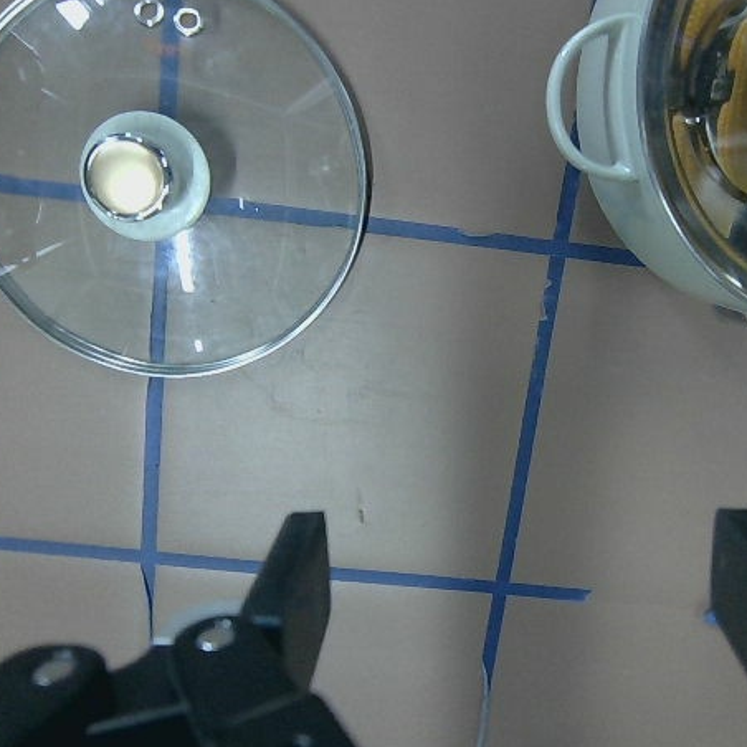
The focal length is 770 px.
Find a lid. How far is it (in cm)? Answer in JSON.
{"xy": [159, 174], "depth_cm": 39.2}
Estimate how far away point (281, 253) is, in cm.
47.0
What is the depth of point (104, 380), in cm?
48.2
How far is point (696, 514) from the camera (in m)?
0.529
